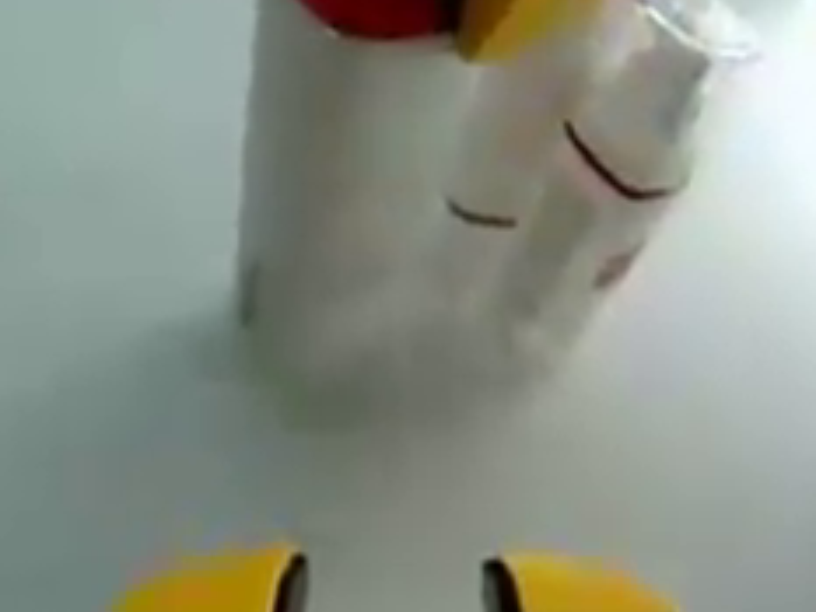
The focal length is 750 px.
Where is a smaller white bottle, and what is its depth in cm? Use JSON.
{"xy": [618, 166], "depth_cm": 16.0}
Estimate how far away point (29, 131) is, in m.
0.25
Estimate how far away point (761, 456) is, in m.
0.22
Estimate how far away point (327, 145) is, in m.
0.14
